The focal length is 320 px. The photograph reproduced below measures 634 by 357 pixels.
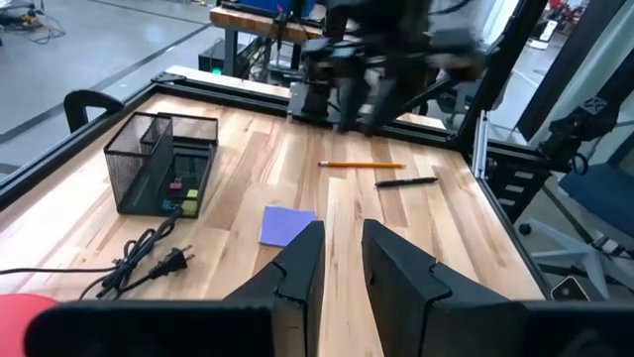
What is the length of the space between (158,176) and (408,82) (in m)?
0.34

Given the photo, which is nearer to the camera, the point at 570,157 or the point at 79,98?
the point at 79,98

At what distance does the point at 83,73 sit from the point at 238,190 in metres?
3.12

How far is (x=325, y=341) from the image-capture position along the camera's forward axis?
1.091 feet

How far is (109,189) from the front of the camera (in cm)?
45.4

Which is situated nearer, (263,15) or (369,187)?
(369,187)

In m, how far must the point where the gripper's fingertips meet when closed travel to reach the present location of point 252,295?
0.06

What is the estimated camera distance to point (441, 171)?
67.5cm

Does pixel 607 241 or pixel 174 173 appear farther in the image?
pixel 607 241

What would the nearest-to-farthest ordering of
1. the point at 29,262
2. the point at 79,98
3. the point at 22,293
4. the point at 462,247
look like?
the point at 22,293
the point at 29,262
the point at 462,247
the point at 79,98

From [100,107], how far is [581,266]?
219.3 centimetres

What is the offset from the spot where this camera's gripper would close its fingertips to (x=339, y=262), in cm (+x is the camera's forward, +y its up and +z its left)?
(31.4, -8.8, -1.7)

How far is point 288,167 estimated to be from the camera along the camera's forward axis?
584mm

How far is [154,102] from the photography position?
0.68 metres

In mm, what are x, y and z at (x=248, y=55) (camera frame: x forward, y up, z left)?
(2071, 816, 459)

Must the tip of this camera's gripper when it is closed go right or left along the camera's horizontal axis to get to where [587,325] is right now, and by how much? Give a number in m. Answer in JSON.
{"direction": "right", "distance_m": 0.020}

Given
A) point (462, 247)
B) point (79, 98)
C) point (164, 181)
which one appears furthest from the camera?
point (79, 98)

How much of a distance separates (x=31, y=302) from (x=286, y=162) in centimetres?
39.6

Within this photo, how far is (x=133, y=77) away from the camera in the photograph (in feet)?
9.44

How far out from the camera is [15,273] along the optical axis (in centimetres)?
33.2

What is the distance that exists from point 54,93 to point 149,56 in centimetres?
115.8

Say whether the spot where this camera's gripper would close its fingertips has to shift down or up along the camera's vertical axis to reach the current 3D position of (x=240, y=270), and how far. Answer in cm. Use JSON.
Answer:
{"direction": "down", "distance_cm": 8.8}

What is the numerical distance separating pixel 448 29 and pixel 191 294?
376mm

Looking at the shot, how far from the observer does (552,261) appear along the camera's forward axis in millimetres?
1682

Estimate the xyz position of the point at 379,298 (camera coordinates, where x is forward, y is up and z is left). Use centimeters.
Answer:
(8.6, -3.1, -1.6)

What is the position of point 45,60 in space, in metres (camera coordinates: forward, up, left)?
(2.825, 1.069, 2.439)

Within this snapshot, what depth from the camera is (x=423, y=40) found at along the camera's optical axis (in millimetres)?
309
